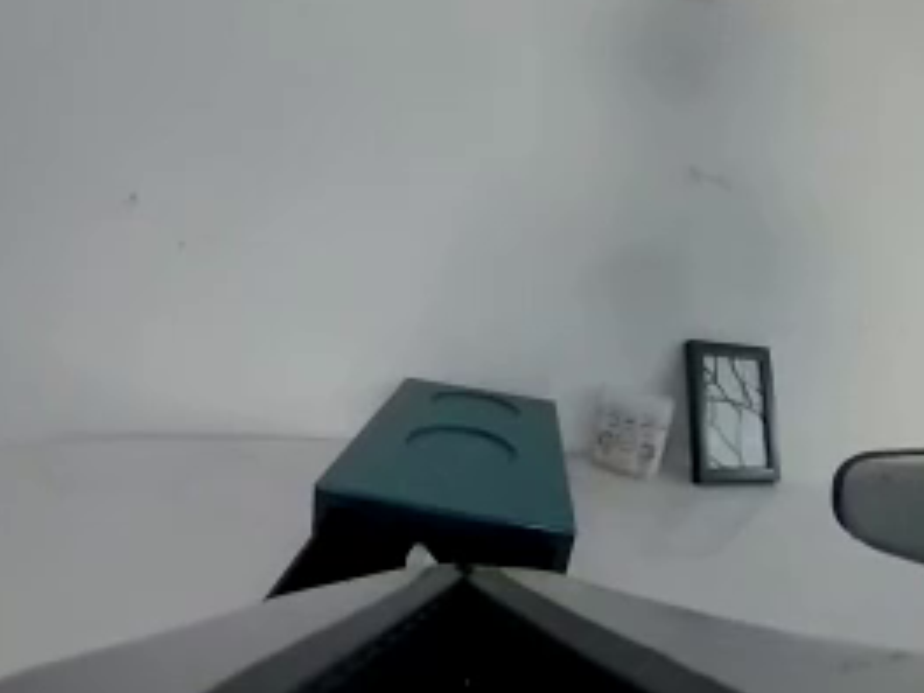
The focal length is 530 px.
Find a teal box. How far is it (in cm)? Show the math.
Location: (446, 463)
Opposite edges: (340, 454), (567, 493)
Size in the image = sqrt((567 - 340)**2 + (493 - 454)**2) = 230 px
Real size ~ 14.5 cm
Depth = focal length * real size / size in the image = 530 * 14.5 / 230 = 33.4 cm
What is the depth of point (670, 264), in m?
0.526
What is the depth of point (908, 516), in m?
0.112
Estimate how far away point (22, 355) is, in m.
0.436
